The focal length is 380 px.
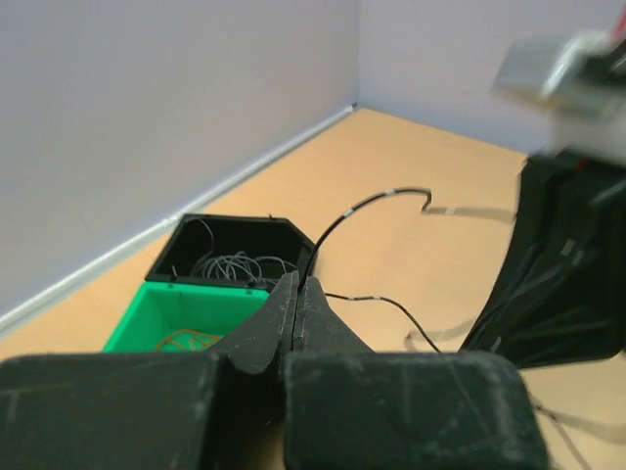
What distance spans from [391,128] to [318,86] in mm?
180

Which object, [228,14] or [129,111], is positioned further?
[228,14]

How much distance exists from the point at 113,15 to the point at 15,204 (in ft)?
0.838

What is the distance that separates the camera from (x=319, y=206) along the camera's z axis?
635 millimetres

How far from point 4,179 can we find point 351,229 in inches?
17.44

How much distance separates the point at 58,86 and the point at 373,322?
461 millimetres

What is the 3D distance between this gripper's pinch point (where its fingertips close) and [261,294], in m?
0.253

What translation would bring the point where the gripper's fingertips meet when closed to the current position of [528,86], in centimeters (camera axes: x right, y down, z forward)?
(9.9, -8.3, 1.6)

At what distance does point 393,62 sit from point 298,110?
9.27 inches

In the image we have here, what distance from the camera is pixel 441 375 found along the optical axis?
0.032 metres

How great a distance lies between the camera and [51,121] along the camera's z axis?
1.474 feet

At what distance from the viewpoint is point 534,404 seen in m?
0.377

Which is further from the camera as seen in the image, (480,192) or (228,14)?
(480,192)

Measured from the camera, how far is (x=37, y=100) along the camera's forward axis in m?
0.429

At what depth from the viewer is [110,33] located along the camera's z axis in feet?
1.506

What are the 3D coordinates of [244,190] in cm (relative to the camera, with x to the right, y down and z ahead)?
(-12.7, -8.8, 67.7)

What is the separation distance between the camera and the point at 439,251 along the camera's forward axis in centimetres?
54.3

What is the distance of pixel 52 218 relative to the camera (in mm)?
495

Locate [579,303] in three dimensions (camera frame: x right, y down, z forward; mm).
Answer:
(137, 33, 197)

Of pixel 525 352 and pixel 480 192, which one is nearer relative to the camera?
pixel 525 352

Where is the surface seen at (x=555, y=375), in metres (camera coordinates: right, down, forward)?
(0.253, 0.142, 0.399)

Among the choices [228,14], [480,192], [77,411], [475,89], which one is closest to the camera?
[77,411]

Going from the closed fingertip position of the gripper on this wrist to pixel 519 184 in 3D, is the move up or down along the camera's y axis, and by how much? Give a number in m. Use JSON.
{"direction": "up", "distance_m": 0.045}

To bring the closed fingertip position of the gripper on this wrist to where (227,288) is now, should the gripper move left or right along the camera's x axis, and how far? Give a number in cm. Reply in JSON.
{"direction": "left", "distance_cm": 8.7}

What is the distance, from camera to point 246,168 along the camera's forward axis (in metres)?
0.729

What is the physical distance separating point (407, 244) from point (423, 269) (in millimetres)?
52

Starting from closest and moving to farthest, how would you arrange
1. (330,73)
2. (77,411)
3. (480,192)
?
(77,411)
(480,192)
(330,73)
